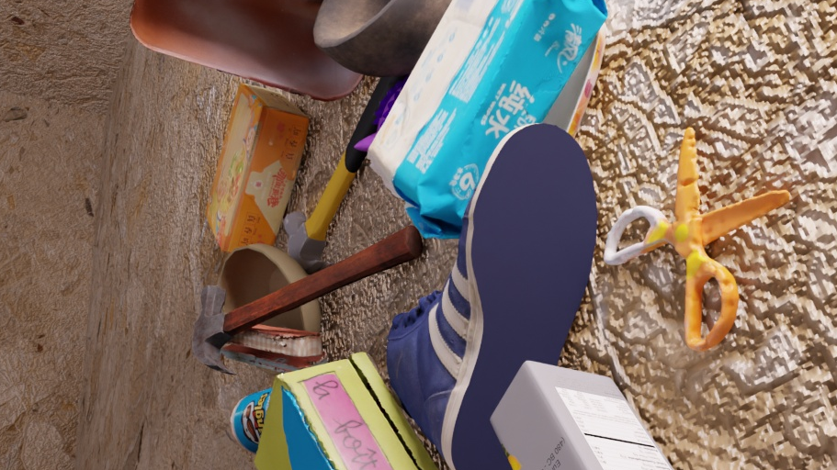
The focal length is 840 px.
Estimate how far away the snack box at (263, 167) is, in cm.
111.1
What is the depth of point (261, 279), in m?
0.925
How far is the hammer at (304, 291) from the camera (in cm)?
83.0
